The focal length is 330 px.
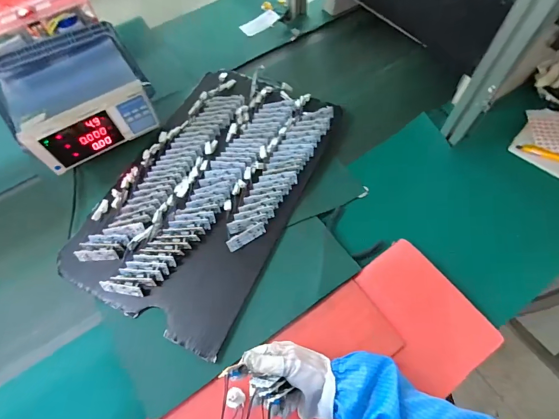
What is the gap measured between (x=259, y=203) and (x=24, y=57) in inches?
20.14

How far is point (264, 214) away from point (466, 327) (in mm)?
338

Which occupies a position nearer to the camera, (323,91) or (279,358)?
(279,358)

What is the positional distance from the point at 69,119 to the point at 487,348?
73.1 centimetres

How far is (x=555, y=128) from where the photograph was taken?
63.7 cm

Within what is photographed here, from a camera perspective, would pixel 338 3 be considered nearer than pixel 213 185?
No

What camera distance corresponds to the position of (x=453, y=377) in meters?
0.43

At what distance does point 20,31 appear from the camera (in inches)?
22.72

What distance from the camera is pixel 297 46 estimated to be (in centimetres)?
82.2

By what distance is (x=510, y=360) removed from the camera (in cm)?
109.0

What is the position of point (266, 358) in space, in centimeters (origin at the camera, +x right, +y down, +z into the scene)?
(-1.6, 17.4, 38.2)

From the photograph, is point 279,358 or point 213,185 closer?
point 279,358

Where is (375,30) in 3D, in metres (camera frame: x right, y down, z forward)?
(0.243, -0.455, 0.826)

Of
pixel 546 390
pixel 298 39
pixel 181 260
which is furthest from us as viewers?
pixel 546 390

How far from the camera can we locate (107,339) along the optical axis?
49.4 centimetres

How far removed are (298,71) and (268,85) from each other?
6.28 inches

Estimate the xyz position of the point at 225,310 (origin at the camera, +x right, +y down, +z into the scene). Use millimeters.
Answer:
(-81, 151, 488)

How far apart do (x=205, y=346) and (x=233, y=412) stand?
90 millimetres

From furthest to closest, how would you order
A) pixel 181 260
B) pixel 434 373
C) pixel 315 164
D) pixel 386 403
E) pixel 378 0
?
1. pixel 378 0
2. pixel 315 164
3. pixel 181 260
4. pixel 434 373
5. pixel 386 403

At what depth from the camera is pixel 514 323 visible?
106.4 centimetres

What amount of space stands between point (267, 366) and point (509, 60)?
53.2 cm

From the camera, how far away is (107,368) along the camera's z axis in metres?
0.48

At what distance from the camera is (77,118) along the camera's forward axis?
55.0 cm
